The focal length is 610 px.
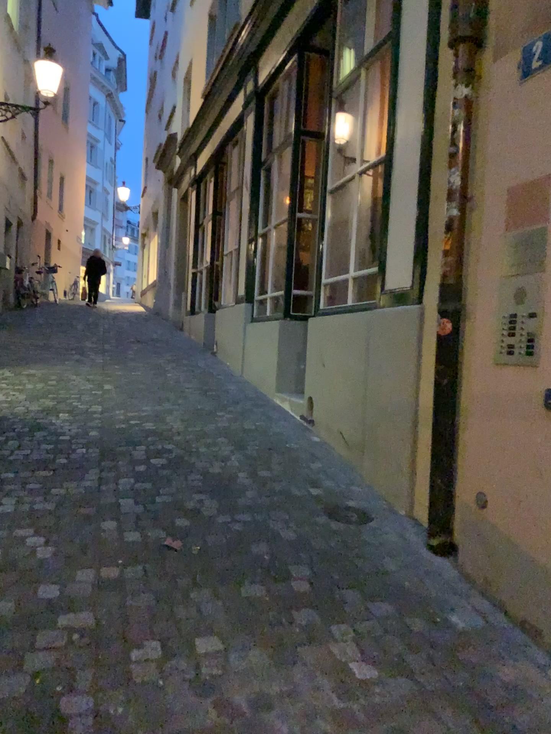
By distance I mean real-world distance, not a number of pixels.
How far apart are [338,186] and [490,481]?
2976 mm

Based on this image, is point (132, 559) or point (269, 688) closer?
point (269, 688)

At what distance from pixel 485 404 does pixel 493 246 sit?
68 cm

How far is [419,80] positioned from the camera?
3.39m

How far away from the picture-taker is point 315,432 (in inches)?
182

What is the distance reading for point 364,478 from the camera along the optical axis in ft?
12.3

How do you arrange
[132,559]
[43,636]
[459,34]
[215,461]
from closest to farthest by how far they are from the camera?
[43,636], [132,559], [459,34], [215,461]

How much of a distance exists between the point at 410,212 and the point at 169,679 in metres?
2.65

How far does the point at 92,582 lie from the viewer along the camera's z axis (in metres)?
2.37

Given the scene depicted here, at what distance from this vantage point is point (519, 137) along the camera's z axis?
8.13ft

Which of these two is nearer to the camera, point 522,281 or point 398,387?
point 522,281

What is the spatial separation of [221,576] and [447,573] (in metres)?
1.01

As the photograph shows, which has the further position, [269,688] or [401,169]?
[401,169]

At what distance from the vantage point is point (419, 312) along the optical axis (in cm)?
320

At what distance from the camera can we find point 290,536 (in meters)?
2.92

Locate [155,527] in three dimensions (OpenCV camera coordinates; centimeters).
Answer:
(-57, 81, 290)

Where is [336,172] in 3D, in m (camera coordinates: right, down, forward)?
(0.49, -1.49, 4.84)

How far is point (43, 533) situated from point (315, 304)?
2891mm

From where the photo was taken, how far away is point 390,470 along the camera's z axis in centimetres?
348

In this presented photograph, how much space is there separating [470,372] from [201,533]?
146cm

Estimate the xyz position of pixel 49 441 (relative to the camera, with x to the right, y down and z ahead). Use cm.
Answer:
(-151, 55, 407)

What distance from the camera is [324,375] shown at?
458 cm

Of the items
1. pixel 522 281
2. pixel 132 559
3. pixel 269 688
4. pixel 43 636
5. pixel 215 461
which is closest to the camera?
pixel 269 688
